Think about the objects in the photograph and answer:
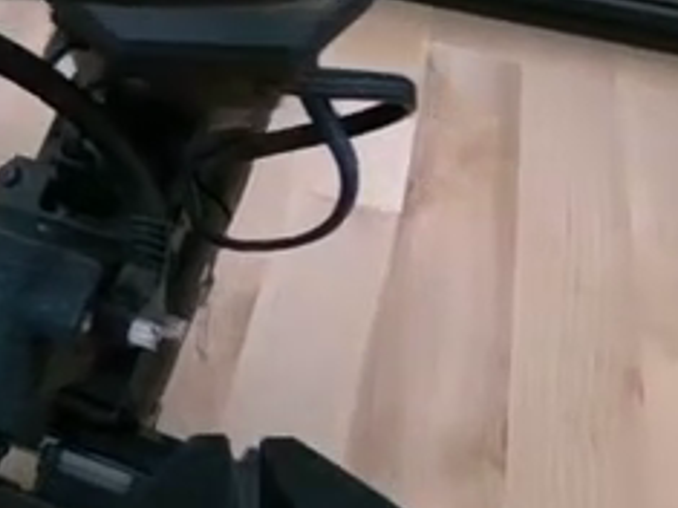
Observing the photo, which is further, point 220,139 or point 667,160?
point 667,160

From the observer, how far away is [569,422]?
1.081 ft

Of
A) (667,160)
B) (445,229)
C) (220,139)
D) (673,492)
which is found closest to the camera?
(220,139)

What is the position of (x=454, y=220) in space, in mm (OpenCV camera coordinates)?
(44, -13, 392)

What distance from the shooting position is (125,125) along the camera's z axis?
7.73 inches

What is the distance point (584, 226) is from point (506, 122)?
0.07m

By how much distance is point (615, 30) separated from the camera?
1.669ft

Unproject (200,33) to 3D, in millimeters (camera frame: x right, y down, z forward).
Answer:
(-26, -40, 171)

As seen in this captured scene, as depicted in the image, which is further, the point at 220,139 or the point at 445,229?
the point at 445,229

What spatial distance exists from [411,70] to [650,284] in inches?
5.97

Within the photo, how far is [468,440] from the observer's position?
12.43 inches

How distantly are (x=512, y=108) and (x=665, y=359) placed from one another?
0.15 m

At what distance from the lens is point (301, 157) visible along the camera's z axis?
1.323 ft

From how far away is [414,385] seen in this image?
1.073ft

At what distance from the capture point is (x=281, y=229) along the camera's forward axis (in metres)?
0.37

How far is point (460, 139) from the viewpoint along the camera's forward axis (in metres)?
0.43

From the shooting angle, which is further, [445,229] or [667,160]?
[667,160]

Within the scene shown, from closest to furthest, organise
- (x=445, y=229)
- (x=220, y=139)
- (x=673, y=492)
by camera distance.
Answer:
(x=220, y=139), (x=673, y=492), (x=445, y=229)

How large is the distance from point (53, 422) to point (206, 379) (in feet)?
0.38

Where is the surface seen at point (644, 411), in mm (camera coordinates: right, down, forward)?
(102, 54, 340)

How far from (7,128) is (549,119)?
24.3cm

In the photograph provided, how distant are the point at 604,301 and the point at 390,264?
0.265ft

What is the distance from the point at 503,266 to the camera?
0.38 metres
